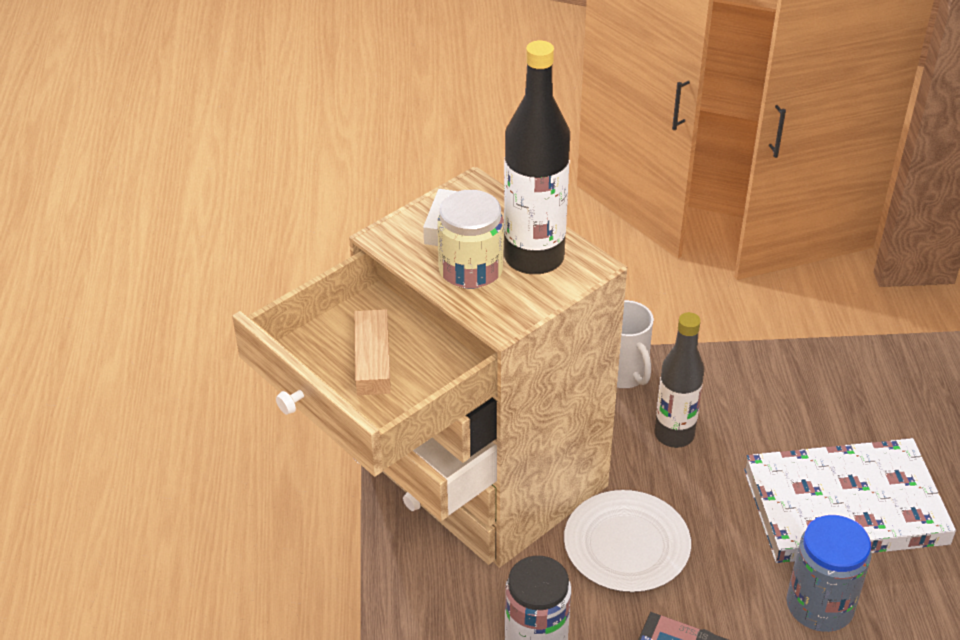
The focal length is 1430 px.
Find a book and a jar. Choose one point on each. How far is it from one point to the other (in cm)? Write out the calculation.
Book: at (851, 489), depth ≈ 200.4 cm
Jar: at (829, 573), depth ≈ 178.5 cm
Difference in the image plane ≈ 11.5 cm
Depth difference = 200.4 - 178.5 = 21.9 cm
Straight-line distance = √(difference in the image plane² + depth difference²) = √(11.5² + 21.9²) = 24.7 cm
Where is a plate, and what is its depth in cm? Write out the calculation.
Position in the image: (627, 540)
Opposite edges: (564, 540), (690, 540)
Apparent size = 690 - 564 = 126 px
Real size ≈ 17.3 cm
Depth = focal length × real size / apparent size = 1430 × 17.3 / 126 = 196.3 cm
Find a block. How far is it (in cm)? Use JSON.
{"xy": [372, 352], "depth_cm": 173.7}
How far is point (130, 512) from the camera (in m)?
2.896
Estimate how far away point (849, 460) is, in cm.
204.3
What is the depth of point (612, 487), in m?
2.048
